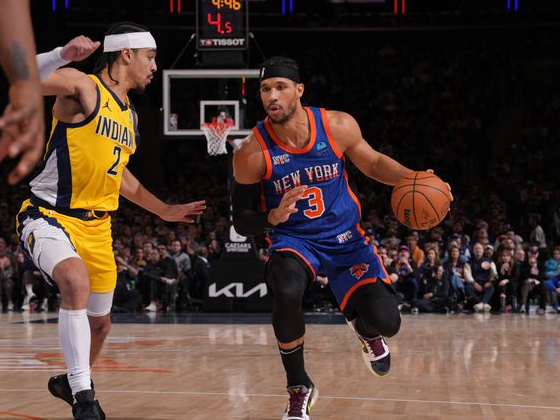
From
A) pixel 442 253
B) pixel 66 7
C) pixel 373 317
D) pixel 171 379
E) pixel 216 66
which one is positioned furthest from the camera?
pixel 66 7

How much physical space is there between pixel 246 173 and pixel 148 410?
4.71ft

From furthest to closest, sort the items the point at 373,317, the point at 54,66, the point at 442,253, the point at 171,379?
the point at 442,253 → the point at 171,379 → the point at 373,317 → the point at 54,66

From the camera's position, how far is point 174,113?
15.4 m

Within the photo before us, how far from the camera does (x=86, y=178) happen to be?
195 inches

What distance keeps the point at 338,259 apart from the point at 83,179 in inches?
55.0

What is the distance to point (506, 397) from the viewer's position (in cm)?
583

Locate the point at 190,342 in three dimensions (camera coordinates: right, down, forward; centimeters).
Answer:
(-95, 141, 1025)

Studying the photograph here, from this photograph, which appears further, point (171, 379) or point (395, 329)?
point (171, 379)

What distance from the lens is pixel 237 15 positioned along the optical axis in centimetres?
1460

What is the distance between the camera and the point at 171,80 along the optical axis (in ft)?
51.9

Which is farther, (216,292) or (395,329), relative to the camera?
(216,292)

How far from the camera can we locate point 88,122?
492 centimetres

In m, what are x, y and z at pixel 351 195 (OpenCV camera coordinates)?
(0.39, -0.08, 5.25)

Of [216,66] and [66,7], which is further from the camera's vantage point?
[66,7]

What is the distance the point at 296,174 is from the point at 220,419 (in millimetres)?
1334

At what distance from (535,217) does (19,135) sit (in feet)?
56.7

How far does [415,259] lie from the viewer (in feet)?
54.0

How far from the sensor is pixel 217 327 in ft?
41.2

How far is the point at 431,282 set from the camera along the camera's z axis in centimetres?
1619

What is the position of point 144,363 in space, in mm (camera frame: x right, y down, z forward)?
(-1132, 1282, 8029)

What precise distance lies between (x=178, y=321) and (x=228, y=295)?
6.35 ft

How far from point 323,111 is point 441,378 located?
2620 mm
